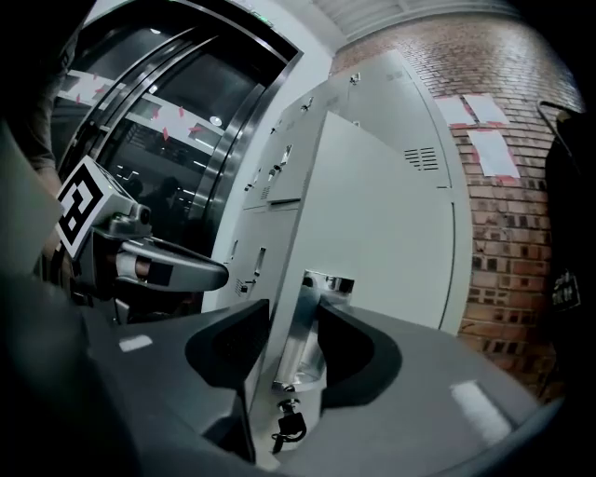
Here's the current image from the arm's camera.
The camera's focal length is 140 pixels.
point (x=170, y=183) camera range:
68 centimeters.
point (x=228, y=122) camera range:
85 centimeters.
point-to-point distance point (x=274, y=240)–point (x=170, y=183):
83 centimeters.
